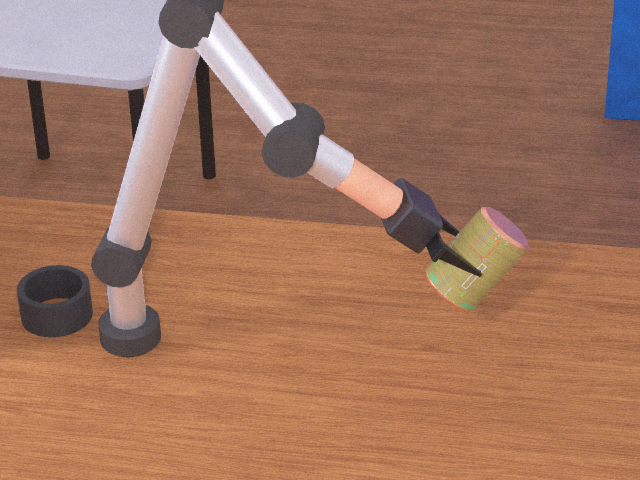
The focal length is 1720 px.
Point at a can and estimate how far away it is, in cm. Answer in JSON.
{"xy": [482, 251], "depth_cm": 201.9}
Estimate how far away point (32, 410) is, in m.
2.122
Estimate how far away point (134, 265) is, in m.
2.121
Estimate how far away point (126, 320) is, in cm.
218.6
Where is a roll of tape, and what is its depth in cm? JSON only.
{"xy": [54, 313], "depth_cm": 222.1}
